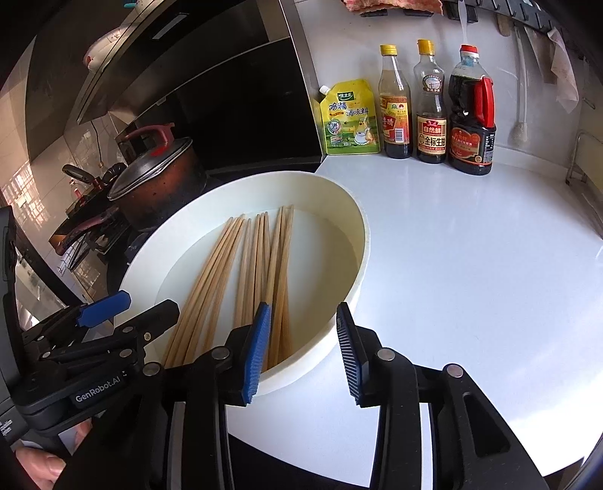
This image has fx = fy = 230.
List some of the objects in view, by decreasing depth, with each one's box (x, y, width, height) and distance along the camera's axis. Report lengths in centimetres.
yellow green seasoning pouch: [320, 79, 60, 76]; 43.9 cm
glass sauce bottle: [379, 44, 34, 115]; 33.1 cm
glass sauce bottle: [414, 39, 33, 125]; 32.7 cm
brown cooking pot: [107, 123, 100, 108]; 30.8 cm
white bowl: [116, 172, 253, 222]; 25.5 cm
wooden chopstick: [253, 213, 12, 104]; 24.2 cm
wooden chopstick: [264, 208, 19, 97]; 22.8 cm
wooden chopstick: [233, 219, 20, 109]; 22.3 cm
wooden chopstick: [172, 216, 72, 150]; 22.3 cm
wooden chopstick: [245, 216, 14, 109]; 22.2 cm
wooden chopstick: [162, 217, 73, 150]; 21.8 cm
wooden chopstick: [186, 227, 57, 136]; 21.2 cm
wooden chopstick: [268, 207, 26, 162]; 18.6 cm
wooden chopstick: [278, 278, 14, 85]; 18.3 cm

